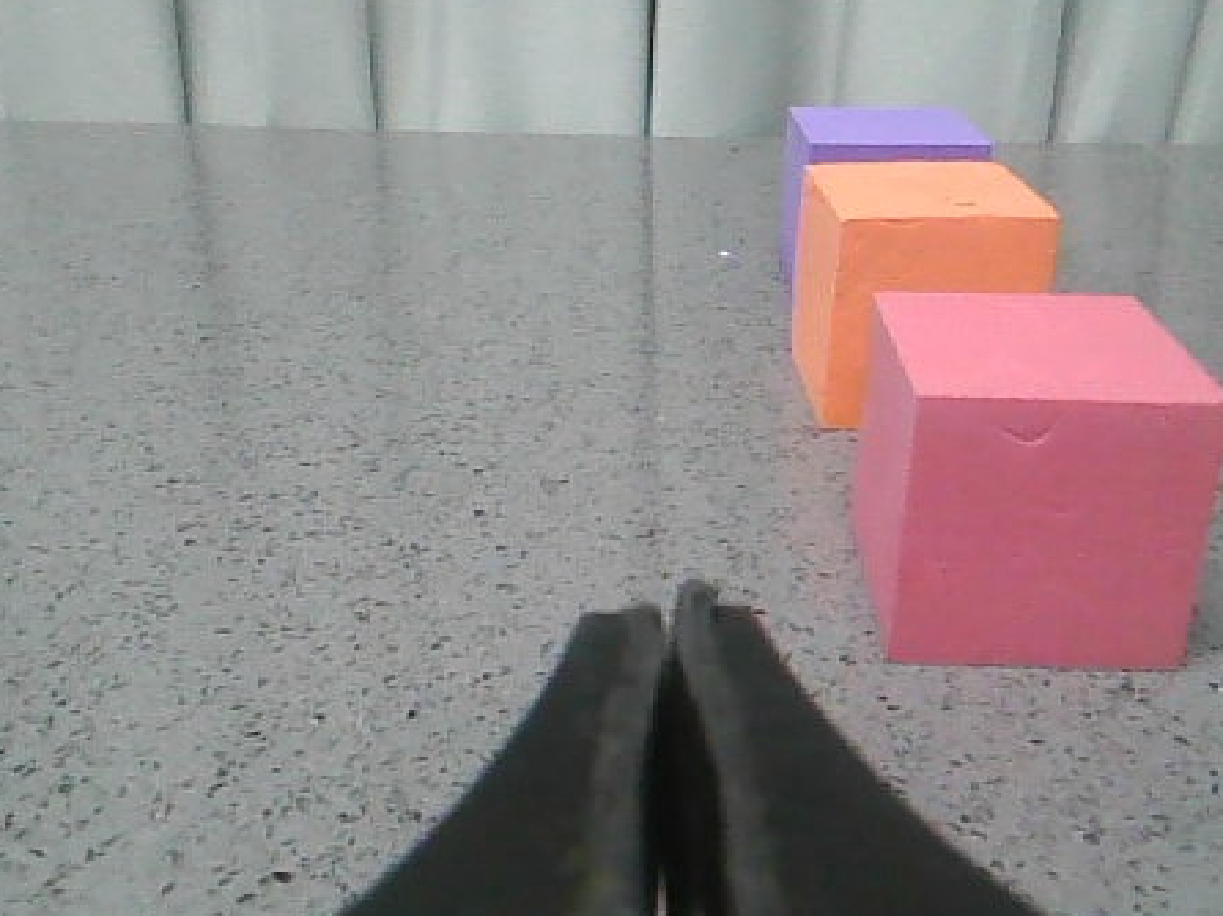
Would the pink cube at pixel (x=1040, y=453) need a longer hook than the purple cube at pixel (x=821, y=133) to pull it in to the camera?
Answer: no
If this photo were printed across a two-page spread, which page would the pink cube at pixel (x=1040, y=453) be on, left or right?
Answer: right
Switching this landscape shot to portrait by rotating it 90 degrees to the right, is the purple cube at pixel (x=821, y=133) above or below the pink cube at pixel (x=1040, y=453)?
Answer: above
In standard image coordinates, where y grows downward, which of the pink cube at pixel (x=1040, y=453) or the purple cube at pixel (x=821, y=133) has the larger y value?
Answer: the pink cube
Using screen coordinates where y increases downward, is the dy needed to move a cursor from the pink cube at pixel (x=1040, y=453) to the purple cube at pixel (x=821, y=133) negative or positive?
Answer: negative
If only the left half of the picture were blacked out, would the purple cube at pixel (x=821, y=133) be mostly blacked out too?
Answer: no
